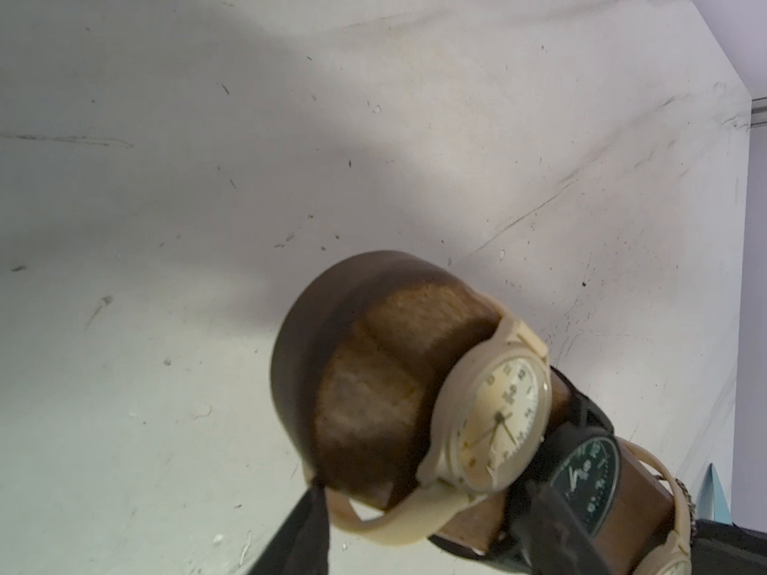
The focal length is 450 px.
Tell me how the hand must move, in its own frame, to be at the small cream watch at (453, 472).
Answer: Looks like 0.1 inches to the right, 0.6 inches up and 0.1 inches back.
